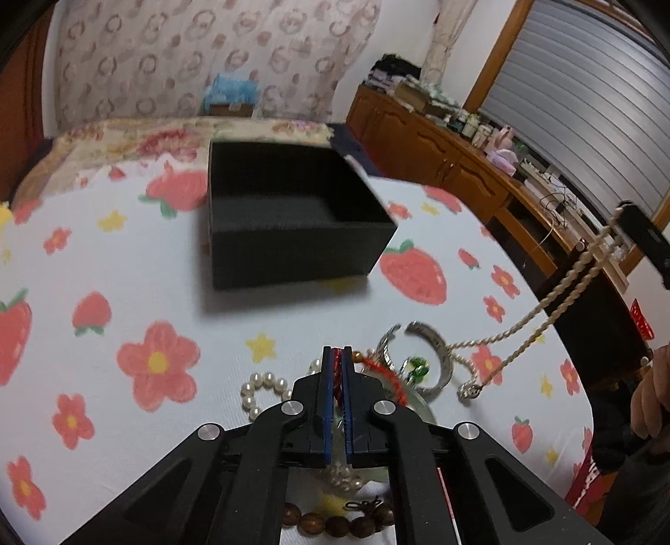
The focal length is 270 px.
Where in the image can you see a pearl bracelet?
(250,389)

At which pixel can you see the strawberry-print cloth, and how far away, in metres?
[120,262], 0.149 metres

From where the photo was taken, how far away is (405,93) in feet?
4.826

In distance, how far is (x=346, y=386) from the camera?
0.087m

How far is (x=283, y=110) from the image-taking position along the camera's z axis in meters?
1.750

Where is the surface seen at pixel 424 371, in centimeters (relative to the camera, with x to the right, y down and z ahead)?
(6.2, 6.8, 16.9)

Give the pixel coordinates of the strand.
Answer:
(542, 329)

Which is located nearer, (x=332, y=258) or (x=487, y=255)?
(x=332, y=258)

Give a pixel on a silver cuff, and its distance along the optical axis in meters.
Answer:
(429, 353), 0.184 meters

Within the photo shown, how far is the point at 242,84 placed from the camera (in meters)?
1.458

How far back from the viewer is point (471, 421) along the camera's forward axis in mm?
154

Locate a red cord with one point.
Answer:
(337, 375)

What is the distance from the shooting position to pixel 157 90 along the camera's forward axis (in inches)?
47.28

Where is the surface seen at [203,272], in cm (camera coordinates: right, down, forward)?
(-9.0, -0.1, 16.9)

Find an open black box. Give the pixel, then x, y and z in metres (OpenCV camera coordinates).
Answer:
[290, 209], at (-0.042, -0.059, 0.245)

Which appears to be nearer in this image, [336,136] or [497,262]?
[497,262]

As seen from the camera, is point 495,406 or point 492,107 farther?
point 492,107

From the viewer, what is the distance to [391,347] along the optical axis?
178 mm

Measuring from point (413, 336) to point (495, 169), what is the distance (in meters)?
1.296

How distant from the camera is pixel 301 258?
0.169 metres

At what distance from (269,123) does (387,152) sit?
0.912m

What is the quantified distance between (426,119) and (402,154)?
29.9cm

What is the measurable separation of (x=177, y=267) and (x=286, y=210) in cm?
11.4
